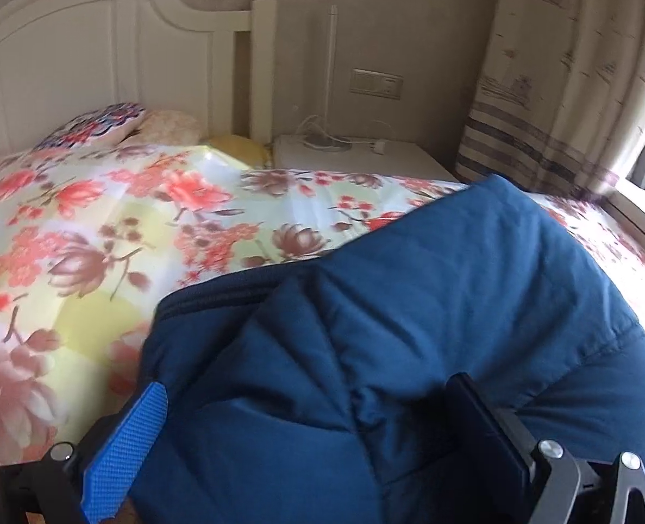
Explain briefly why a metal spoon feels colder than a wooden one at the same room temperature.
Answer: Metal conducts heat away from your hand faster than wood does.
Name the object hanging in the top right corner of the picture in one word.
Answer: Curtain
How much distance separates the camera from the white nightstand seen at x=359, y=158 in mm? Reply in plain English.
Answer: Approximately 931 mm.
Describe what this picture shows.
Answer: A gripper's two jaws are at a dark blue padded item on a bed with floral bedding, with a white headboard, a nightstand and a patterned curtain behind.
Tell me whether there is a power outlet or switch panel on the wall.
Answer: Yes, there is.
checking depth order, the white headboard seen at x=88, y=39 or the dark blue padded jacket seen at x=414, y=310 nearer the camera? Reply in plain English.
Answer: The dark blue padded jacket, by the look of it.
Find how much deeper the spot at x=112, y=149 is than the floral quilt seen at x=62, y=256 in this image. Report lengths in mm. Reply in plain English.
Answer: That's about 149 mm.
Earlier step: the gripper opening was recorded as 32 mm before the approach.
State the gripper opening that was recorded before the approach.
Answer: 32 mm
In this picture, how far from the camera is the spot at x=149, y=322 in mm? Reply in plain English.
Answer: It's 206 mm away.
